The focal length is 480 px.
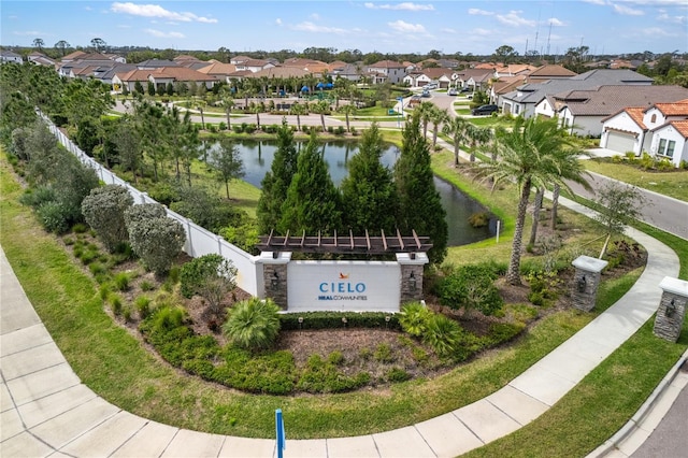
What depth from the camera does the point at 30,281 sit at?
1603 centimetres

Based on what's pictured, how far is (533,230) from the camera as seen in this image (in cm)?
2056

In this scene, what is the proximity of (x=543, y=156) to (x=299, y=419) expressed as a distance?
34.9 feet

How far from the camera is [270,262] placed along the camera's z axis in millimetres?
12805

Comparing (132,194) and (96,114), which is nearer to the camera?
(132,194)

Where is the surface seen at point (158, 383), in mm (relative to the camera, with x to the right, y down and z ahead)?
(-4172, 3471, 10695)

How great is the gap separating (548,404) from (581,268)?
5.39m

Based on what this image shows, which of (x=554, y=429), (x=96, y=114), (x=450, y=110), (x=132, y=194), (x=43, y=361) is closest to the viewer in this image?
(x=554, y=429)

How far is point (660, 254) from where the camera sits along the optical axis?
1898 cm

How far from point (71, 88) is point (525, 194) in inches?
1263

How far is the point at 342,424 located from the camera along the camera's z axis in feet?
31.1

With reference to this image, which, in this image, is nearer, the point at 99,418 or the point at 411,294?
the point at 99,418

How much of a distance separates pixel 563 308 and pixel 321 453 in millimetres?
9281

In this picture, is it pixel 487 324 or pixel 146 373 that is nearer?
pixel 146 373

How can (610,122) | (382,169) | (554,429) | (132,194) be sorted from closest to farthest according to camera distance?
(554,429), (382,169), (132,194), (610,122)

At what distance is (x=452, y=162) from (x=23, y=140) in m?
31.6

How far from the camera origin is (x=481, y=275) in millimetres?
13344

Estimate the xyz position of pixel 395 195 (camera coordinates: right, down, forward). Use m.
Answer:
(1.60, -1.06, 14.88)

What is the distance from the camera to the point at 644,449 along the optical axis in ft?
29.9

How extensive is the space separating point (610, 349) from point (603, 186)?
2004cm

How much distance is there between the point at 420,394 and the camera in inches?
409

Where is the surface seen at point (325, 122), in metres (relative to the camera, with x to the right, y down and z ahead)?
(-2.50, -14.20, 63.12)

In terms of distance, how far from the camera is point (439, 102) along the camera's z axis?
7931cm
